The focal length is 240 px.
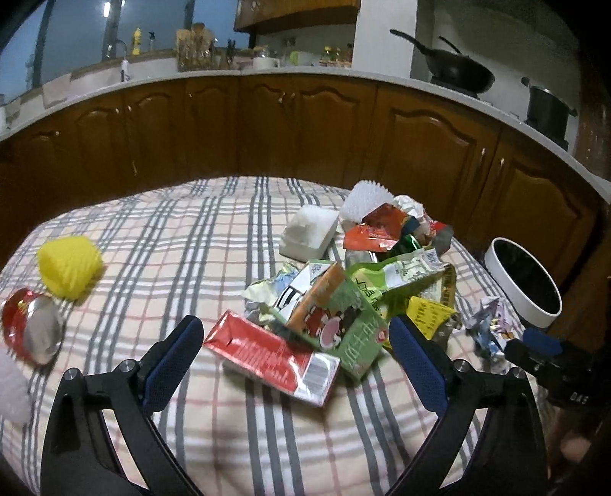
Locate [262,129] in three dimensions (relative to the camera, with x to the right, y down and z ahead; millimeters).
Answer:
(-177, -681, 1188)

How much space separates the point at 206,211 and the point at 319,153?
0.799 meters

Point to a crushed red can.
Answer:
(31, 328)

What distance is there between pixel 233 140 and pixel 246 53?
2.695 feet

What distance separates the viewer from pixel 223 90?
1117 mm

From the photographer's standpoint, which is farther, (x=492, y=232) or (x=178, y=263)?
(x=492, y=232)

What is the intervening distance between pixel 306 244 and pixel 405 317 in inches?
6.46

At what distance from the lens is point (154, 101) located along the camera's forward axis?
890 mm

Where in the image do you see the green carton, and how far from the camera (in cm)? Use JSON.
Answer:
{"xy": [340, 321], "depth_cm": 14.3}

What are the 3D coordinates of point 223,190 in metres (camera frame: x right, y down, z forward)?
(-0.167, -0.142, 0.523)

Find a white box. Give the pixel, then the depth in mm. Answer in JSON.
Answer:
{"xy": [309, 233], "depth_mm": 267}

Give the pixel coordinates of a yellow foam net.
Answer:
(69,267)

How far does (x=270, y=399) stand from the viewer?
5.85 inches

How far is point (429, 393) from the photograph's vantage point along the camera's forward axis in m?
0.064

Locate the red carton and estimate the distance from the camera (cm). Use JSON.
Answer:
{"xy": [271, 355], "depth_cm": 13.6}

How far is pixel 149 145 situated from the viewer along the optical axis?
39.72 inches

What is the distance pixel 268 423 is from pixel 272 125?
1.269 meters

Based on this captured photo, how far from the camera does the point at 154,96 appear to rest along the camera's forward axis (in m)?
0.869

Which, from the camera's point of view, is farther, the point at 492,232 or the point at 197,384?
the point at 492,232

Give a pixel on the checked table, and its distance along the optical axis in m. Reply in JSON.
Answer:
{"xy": [172, 244], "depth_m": 0.270}

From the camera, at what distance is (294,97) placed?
938 millimetres

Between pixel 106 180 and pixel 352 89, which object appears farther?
pixel 106 180

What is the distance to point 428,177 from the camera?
0.683 metres
